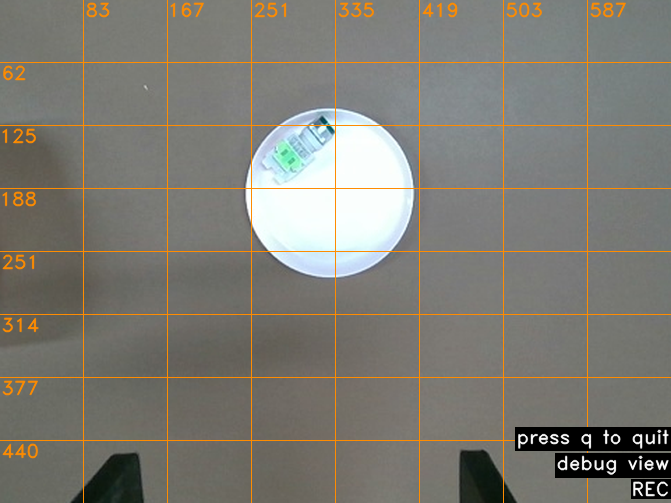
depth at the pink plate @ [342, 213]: 24 inches
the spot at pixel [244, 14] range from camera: 23 inches
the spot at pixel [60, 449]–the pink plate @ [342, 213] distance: 18 inches
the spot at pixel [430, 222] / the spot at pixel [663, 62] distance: 12 inches
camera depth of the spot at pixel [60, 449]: 26 inches
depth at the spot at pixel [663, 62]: 23 inches
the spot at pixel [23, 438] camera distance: 26 inches
